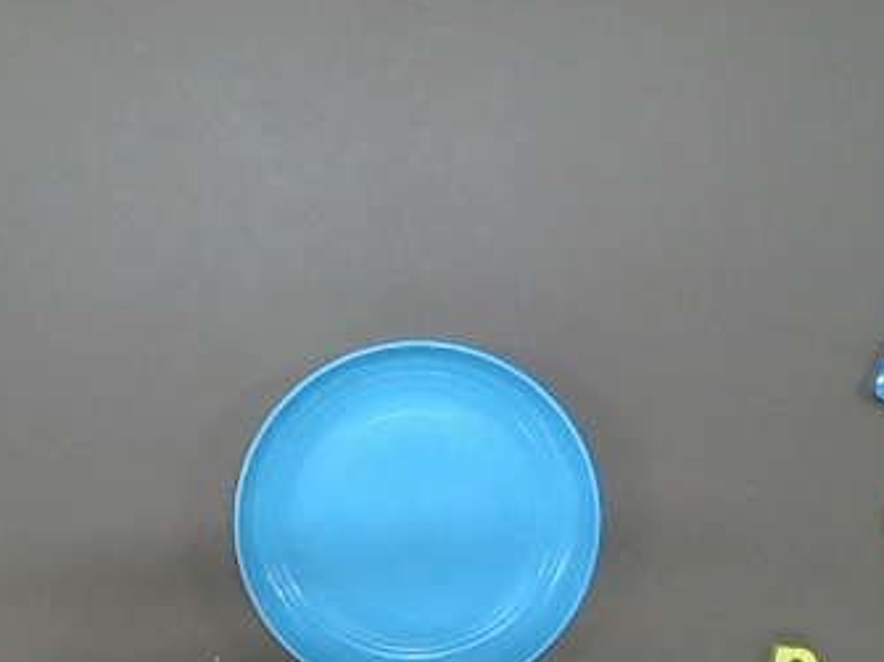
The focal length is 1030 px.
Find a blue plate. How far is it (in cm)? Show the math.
Location: (415, 494)
Edges: (288, 650), (544, 394)
Apparent span = sqrt((544 - 288)^2 + (650 - 394)^2) = 362 px
Real span ≈ 19.6 cm
Depth = focal length * real span / apparent span = 1030 * 19.6 / 362 = 55.8 cm
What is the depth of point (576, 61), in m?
0.554
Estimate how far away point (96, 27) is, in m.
0.550
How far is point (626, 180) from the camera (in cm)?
55.9
